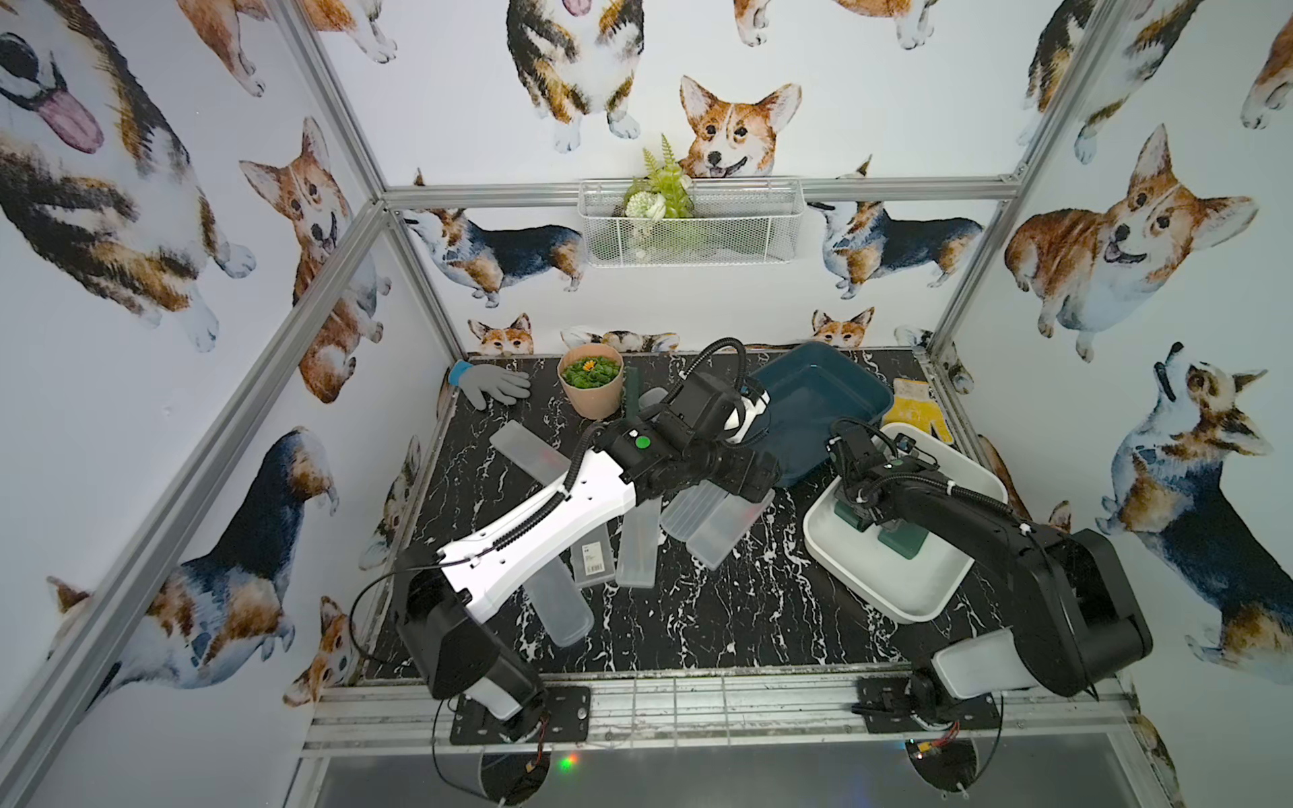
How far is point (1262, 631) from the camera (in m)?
0.584
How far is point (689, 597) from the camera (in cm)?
86.6
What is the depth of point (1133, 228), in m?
0.753
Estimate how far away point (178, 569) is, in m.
0.551
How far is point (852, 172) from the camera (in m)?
0.953
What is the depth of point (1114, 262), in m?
0.785
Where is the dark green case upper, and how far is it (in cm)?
(634, 364), 122.8 cm
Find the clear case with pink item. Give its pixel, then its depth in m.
(543, 462), 1.025 m
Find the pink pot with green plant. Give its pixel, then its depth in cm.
(592, 375), 103.3 cm
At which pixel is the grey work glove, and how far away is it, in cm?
(480, 381), 118.6 cm
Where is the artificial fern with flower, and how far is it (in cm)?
(656, 207), 83.1 cm
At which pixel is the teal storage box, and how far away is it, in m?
(836, 402), 1.077 m
